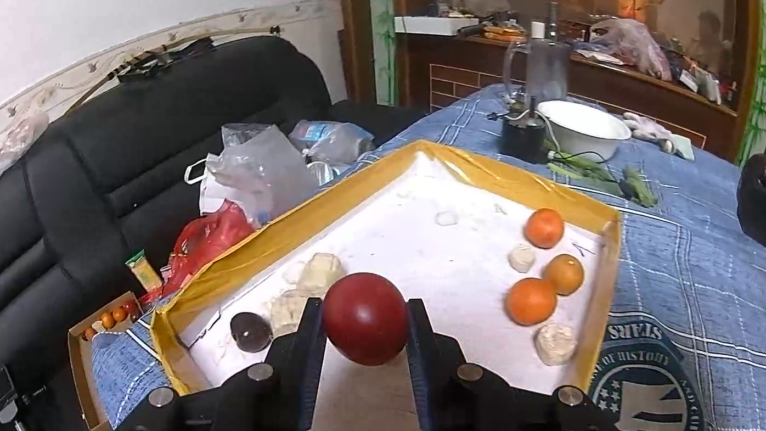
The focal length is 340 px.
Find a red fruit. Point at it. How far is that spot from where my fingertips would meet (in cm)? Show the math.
Where the fingertips would meet: pixel (364, 309), depth: about 13.1 cm
Red fruit: pixel (363, 308), depth: about 10.2 cm
Forward = object depth - fingertip depth = 10.2 - 13.1 = -2.9 cm
Right of the fingertips: about 0.0 cm
Down from the fingertips: about -0.8 cm
Total distance = sqrt(forward^2 + right^2 + down^2) = sqrt((-2.9)^2 + 0.0^2 + (-0.8)^2) = 3.0 cm
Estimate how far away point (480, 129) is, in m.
0.463
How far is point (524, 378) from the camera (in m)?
0.175
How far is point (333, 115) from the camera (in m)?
1.172
